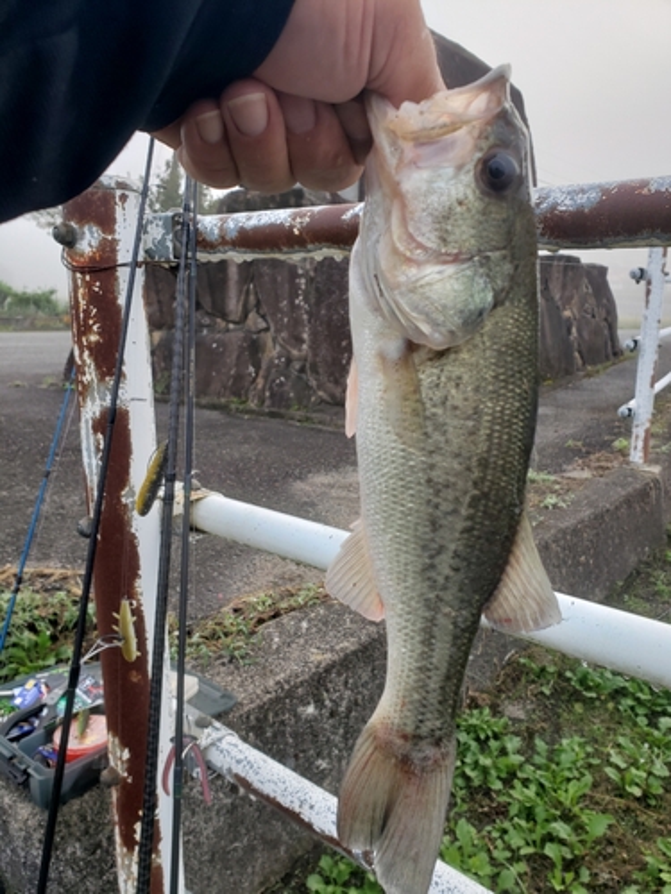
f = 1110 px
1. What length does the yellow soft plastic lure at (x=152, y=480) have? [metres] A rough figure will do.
0.06 m
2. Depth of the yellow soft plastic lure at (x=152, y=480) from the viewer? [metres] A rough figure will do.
0.95 m
